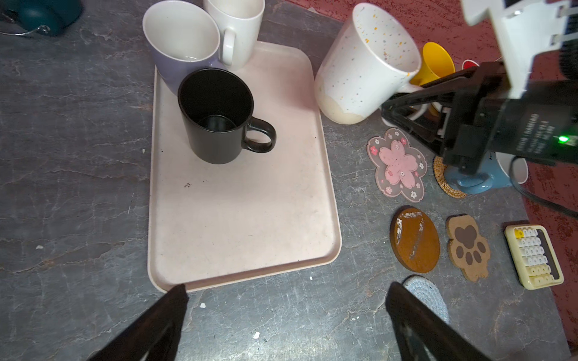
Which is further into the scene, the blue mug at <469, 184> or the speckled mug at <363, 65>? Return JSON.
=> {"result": "blue mug"}
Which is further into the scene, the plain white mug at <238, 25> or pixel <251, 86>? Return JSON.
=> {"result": "pixel <251, 86>"}
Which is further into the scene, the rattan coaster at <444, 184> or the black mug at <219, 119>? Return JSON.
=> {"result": "rattan coaster"}
